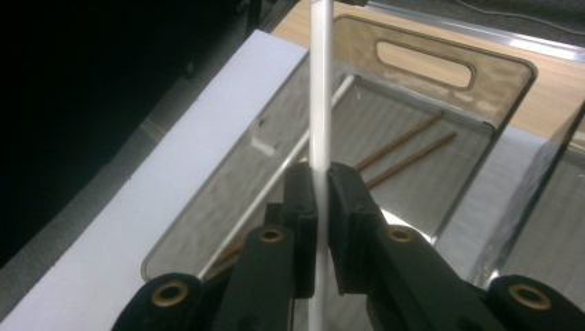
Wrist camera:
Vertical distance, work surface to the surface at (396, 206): 0.00 meters.
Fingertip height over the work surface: 0.16 meters.
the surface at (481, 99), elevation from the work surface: 0.03 meters.
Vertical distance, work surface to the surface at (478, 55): 0.07 meters.
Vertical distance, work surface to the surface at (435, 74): 0.04 meters.
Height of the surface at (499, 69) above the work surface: 0.06 meters.
